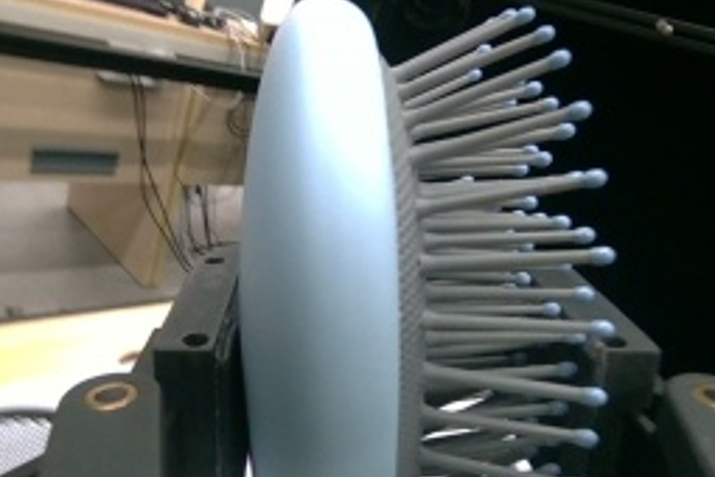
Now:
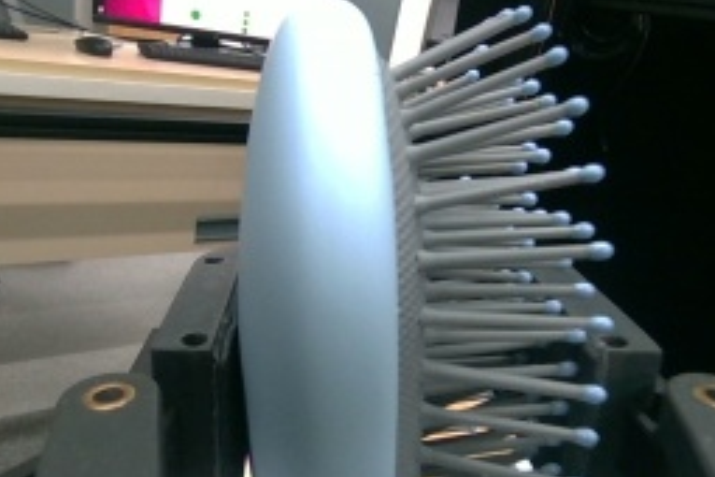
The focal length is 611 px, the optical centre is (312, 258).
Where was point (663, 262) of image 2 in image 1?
hidden
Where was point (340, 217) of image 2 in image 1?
moved
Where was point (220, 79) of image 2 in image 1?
[62, 3]
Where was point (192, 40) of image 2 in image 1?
out of view
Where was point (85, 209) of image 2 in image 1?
out of view
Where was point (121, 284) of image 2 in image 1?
out of view
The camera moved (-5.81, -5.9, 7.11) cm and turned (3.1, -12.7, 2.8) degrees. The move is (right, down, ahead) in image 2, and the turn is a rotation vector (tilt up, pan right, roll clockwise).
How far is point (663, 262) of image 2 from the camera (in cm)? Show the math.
Same point in image 1: hidden, so can't triangulate
Depth by eye ≈ 122.6 cm
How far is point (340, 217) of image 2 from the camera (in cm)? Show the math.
Same point in image 1: it moved, so can't triangulate
Depth by eye ≈ 6.6 cm
